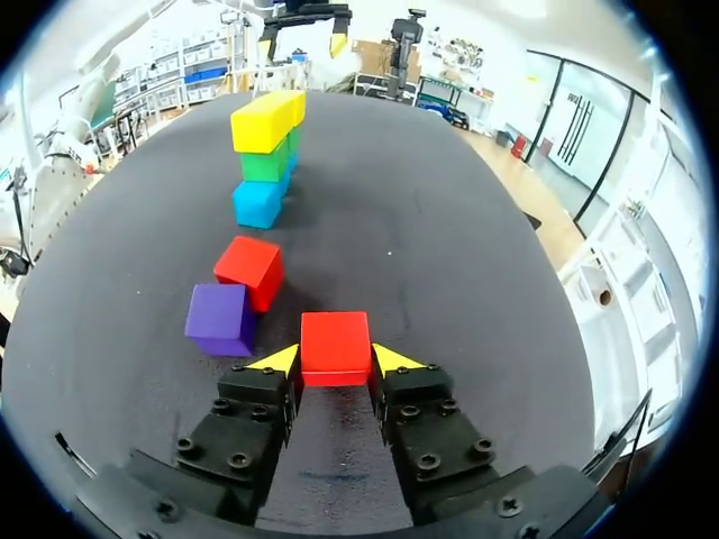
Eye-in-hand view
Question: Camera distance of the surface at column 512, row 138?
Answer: 131.1 inches

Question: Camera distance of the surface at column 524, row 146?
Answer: 120.3 inches

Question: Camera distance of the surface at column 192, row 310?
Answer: 4.0 inches

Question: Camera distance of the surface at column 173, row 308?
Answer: 5.1 inches

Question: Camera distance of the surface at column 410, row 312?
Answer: 6.0 inches

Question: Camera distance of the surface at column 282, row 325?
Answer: 5.4 inches

